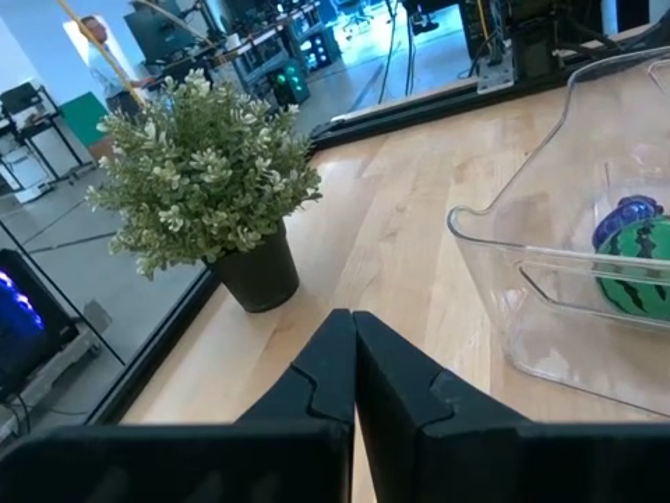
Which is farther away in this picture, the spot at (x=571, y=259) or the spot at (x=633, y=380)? the spot at (x=633, y=380)
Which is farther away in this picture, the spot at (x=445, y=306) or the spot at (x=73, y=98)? the spot at (x=73, y=98)
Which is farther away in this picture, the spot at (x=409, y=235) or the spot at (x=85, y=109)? the spot at (x=85, y=109)
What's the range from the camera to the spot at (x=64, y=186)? 5.068 m
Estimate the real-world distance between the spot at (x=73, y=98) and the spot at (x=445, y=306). 5.827 m
